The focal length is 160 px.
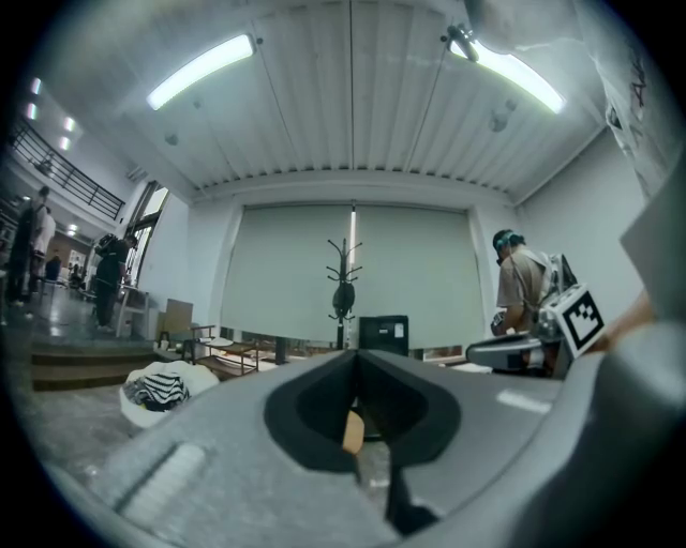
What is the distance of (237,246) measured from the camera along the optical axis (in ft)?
6.675

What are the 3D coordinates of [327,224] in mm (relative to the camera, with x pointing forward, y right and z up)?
(2073, -254, 579)

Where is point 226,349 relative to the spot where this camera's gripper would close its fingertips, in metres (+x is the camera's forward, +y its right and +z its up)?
(1.006, -1.047, -0.656)

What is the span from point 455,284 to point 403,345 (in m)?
1.203

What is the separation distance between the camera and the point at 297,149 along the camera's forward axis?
163.6 cm

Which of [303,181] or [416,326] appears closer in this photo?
[416,326]

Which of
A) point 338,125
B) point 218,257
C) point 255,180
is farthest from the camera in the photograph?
point 255,180

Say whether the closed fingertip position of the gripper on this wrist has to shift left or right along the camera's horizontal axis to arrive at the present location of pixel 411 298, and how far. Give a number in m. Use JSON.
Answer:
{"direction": "right", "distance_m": 0.732}

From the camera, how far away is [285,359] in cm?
171.7

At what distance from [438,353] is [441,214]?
187.6 cm

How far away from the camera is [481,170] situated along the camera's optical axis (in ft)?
5.306

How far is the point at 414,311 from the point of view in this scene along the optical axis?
171.5cm

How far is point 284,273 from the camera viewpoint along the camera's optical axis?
1902 millimetres

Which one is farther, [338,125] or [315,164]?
[315,164]

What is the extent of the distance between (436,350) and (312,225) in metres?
2.215

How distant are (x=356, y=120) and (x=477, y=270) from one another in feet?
7.657

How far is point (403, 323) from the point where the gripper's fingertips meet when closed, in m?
1.199

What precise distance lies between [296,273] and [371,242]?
997 mm

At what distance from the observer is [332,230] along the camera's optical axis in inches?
80.46

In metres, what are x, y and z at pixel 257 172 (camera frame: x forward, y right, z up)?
(1.945, -1.278, 1.372)

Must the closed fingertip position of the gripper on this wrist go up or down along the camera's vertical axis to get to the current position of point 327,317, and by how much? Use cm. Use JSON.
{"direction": "down", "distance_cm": 50.2}

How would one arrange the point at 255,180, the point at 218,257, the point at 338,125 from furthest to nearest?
1. the point at 255,180
2. the point at 218,257
3. the point at 338,125

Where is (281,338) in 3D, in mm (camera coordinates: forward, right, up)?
(1718, -764, -833)

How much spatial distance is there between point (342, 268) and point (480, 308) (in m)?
1.858

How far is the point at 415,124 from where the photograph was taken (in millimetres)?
1268

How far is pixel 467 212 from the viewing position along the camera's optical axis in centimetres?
205.1

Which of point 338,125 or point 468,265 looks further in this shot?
point 468,265
